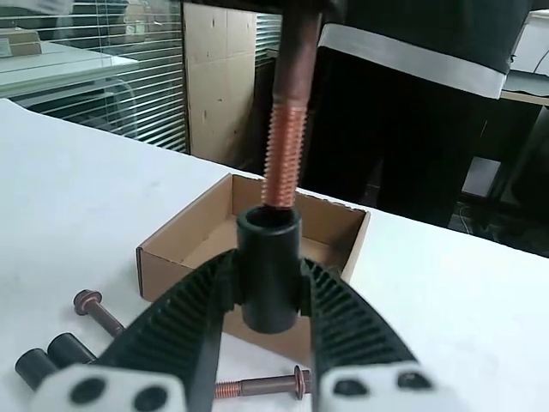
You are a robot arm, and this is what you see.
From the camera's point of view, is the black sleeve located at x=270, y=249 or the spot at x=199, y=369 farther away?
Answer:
the black sleeve located at x=270, y=249
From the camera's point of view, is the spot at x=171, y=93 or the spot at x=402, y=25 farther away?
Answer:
the spot at x=171, y=93
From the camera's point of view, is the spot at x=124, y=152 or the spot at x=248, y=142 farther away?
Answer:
the spot at x=248, y=142
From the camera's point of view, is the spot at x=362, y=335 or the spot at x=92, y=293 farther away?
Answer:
the spot at x=92, y=293
